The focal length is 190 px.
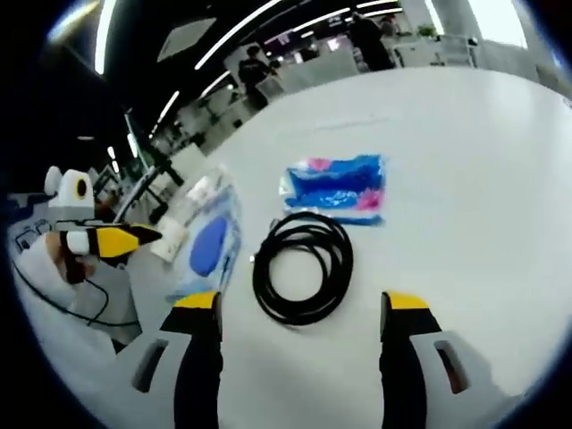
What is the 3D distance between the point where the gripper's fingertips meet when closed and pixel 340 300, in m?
0.027

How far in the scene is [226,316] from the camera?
0.593 ft

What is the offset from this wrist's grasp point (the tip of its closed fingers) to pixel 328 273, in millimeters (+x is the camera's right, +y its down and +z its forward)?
(19, 6, 43)

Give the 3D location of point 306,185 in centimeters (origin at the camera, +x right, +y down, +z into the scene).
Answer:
(1.3, -3.0, 24.5)

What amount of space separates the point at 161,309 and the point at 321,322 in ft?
0.940

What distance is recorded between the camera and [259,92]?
2.653 metres

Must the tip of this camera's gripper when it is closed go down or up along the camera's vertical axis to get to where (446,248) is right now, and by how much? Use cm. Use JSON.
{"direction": "up", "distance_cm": 2.0}

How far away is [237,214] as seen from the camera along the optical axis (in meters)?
0.313

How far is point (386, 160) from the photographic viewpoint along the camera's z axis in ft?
0.777

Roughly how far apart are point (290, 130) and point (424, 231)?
42.7 centimetres

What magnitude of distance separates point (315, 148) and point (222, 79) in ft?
14.967

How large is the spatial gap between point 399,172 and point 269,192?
0.665ft

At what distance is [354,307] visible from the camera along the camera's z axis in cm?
13.7

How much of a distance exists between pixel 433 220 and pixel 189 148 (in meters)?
2.244

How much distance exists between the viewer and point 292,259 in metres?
0.200

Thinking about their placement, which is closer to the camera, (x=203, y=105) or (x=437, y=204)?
(x=437, y=204)

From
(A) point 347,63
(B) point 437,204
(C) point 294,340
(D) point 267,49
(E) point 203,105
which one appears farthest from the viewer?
(E) point 203,105

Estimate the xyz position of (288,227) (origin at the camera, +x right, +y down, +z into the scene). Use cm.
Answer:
(-1.0, 2.4, 23.8)

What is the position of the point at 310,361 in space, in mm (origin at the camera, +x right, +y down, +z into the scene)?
(12, 125, 117)

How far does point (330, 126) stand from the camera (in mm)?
390

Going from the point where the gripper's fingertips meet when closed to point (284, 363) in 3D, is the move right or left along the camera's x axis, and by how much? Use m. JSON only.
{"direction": "left", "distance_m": 0.022}

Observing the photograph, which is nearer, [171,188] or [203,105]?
[171,188]

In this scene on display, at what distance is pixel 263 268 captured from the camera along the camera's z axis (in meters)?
0.190

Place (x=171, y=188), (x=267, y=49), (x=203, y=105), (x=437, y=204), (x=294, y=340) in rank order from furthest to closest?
(x=203, y=105)
(x=267, y=49)
(x=171, y=188)
(x=437, y=204)
(x=294, y=340)

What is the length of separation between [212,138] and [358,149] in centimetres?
471.8

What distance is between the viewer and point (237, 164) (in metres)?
0.489

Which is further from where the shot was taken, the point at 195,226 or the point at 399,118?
the point at 195,226
